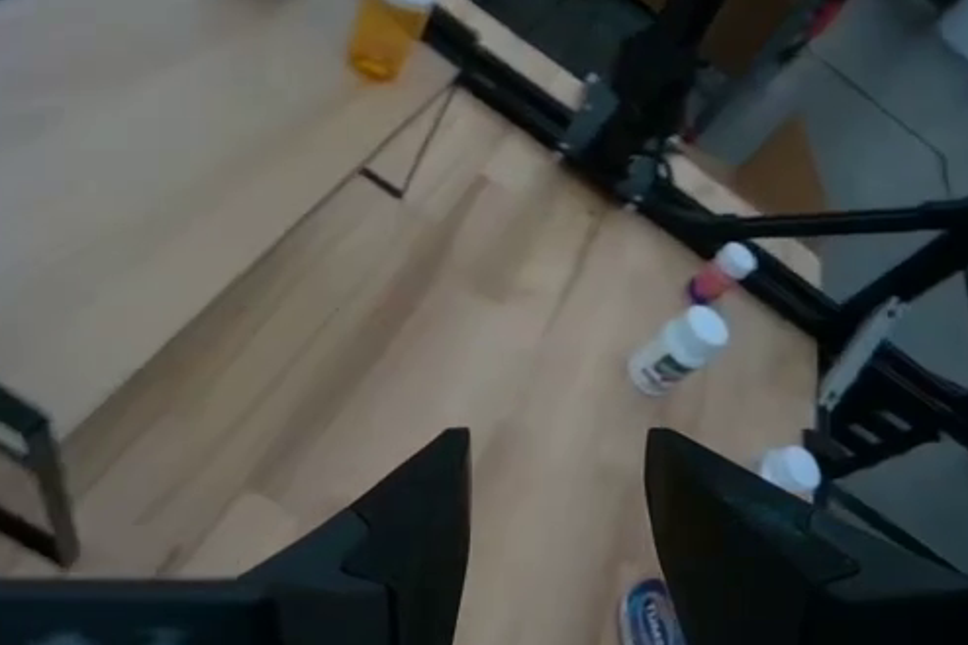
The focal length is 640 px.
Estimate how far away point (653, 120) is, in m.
0.71
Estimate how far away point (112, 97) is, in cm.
33.9
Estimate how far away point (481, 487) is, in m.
0.49
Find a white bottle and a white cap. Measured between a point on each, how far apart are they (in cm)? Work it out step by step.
White bottle: at (692, 336), depth ≈ 56.4 cm
White cap: at (788, 465), depth ≈ 54.2 cm
Offset in the image plane ≈ 13.5 cm
Depth offset = 56.4 − 54.2 = 2.2 cm
Distance = √(offset in the image plane² + depth offset²) = √(13.5² + 2.2²) = 13.7 cm
